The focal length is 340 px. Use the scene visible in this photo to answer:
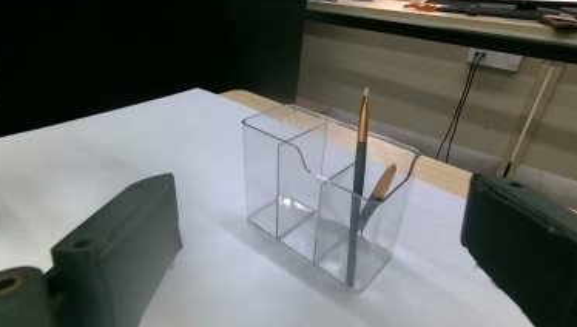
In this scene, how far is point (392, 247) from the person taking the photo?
267 millimetres

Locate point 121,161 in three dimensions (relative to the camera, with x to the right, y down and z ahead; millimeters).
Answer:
(-198, -3, 395)

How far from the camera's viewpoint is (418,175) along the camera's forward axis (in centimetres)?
43.1

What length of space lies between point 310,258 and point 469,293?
12.2 centimetres

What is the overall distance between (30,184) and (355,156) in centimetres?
33.6

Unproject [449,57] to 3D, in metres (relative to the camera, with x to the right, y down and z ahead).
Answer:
(0.628, -0.411, 1.297)

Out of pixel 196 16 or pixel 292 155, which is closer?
pixel 292 155

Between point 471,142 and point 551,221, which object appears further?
point 471,142

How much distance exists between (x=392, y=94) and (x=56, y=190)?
55.32 inches

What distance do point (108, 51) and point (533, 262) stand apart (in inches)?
48.19

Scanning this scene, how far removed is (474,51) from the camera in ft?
4.02

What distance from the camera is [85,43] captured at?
98.6cm

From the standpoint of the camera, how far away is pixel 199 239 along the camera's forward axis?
0.945ft

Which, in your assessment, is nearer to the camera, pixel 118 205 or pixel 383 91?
pixel 118 205

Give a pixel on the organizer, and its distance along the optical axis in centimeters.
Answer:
[327, 192], 22.5 centimeters

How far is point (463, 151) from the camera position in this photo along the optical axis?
1492 millimetres

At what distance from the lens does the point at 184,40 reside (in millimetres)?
1307

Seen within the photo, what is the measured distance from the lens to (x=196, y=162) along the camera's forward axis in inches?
15.71
